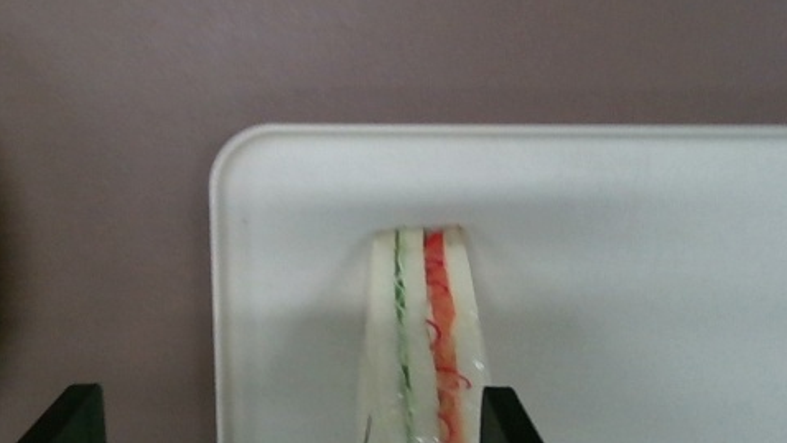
- teleop check: sideways distance from claw to the tray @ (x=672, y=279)?
a. 19.1 centimetres right b. 19.1 centimetres left
- a
- How far must I push the gripper forward so the fingertips line up with the tray?
a. 4.3 centimetres b. 17.9 centimetres c. 8.8 centimetres d. 36.5 centimetres
- b
